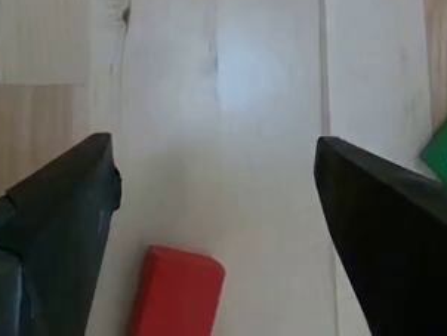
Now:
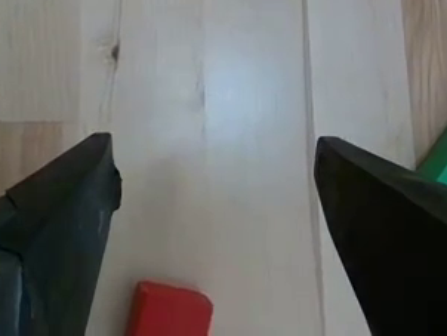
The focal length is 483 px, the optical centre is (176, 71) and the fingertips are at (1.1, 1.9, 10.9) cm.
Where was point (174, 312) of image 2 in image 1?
[185, 278]
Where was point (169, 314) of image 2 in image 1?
[180, 280]
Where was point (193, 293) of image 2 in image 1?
[205, 259]
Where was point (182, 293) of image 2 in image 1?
[194, 259]
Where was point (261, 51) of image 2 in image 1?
[275, 15]
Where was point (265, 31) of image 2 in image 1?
out of view
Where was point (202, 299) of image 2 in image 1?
[214, 265]
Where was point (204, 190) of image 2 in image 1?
[218, 155]
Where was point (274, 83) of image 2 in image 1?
[289, 48]
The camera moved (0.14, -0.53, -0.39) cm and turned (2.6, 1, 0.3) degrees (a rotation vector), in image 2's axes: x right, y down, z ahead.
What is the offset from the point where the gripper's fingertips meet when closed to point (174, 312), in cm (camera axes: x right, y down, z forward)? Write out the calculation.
Match in image 1: (185, 278)
Lens distortion: small, but the parallax is too slight for a reliable depth
Depth by eye ≈ 15.3 cm
Right of the camera = (x − centre x) × depth ÷ focal length = (174 − 176) × 15.3 ÷ 483 = -0.1 cm
Down from the camera = (y − centre y) × depth ÷ focal length = (312 − 71) × 15.3 ÷ 483 = 7.6 cm
Offset = (right, down, depth) − fingertips = (-0.1, 7.6, 15.3) − (1.1, 1.9, 10.9) = (-1.2, 5.7, 4.4) cm
Between the fingers? no
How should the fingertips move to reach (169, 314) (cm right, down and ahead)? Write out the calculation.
Match in image 1: (180, 280)
Lens distortion: small, but the parallax is too slight for a reliable depth
Depth by eye ≈ 15.2 cm
Right of the camera = (x − centre x) × depth ÷ focal length = (169 − 176) × 15.2 ÷ 483 = -0.2 cm
Down from the camera = (y − centre y) × depth ÷ focal length = (314 − 71) × 15.2 ÷ 483 = 7.6 cm
Offset = (right, down, depth) − fingertips = (-0.2, 7.6, 15.2) − (1.1, 1.9, 10.9) = (-1.3, 5.7, 4.3) cm
Between the fingers? no
